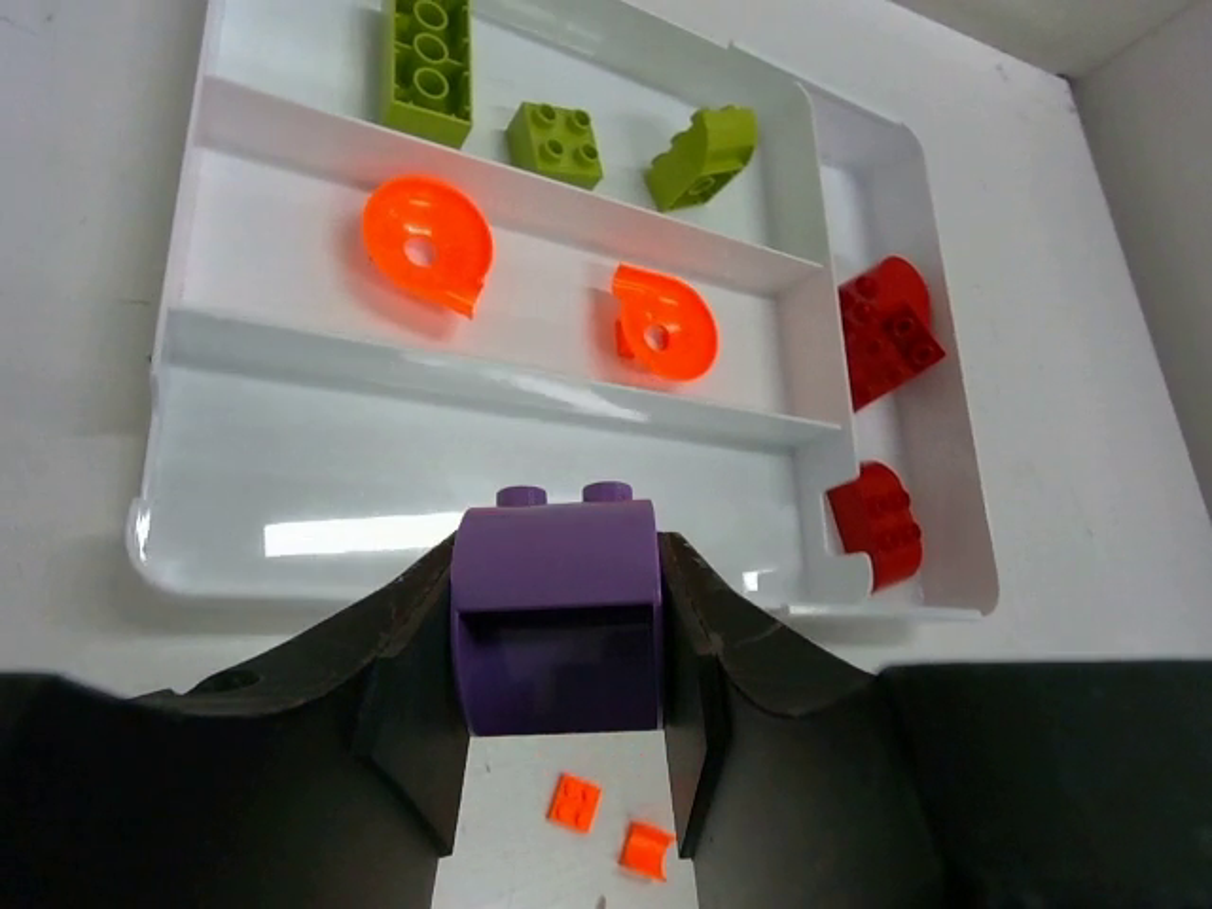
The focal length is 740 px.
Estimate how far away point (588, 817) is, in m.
0.259
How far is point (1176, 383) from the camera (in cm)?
61.0
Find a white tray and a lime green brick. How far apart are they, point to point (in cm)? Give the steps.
White tray: at (334, 417), depth ≈ 24.9 cm
Lime green brick: at (553, 142), depth ≈ 29.8 cm
Gap across the image ≈ 13.4 cm
Depth gap = 29.8 − 24.9 = 4.9 cm
Straight-line distance = √(gap across the image² + depth gap²) = √(13.4² + 4.9²) = 14.3 cm
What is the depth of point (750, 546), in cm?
32.4
